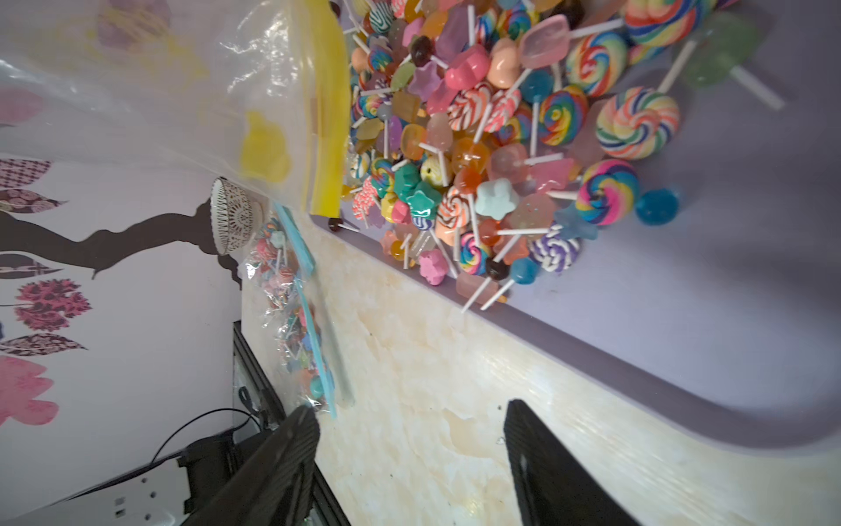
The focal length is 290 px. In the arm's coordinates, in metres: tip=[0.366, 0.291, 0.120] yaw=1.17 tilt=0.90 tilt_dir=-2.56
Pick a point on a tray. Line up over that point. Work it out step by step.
Tray: pixel (728, 318)
Spot straight below the gripper: (537, 356)
Gap right in the image ≈ 0.070 m
Gap up in the image ≈ 0.029 m
Image right, in the arm's axes = (cos(yaw), sin(yaw)) = (cos(1.17), sin(1.17)) = (0.390, 0.921)
Image up, in the arm's axes = (-sin(yaw), cos(yaw)) = (-0.921, 0.390)
Move = gap right × image right + gap up × image up = 0.070 × (0.390, 0.921) + 0.029 × (-0.921, 0.390) = (0.001, 0.076) m
New position = tip + move = (0.366, 0.291) + (0.001, 0.076) = (0.367, 0.367) m
Length of the move = √(0.001² + 0.076²) = 0.076 m
Lined up to begin with (within 0.02 m)? 0.076 ≥ 0.02, so no
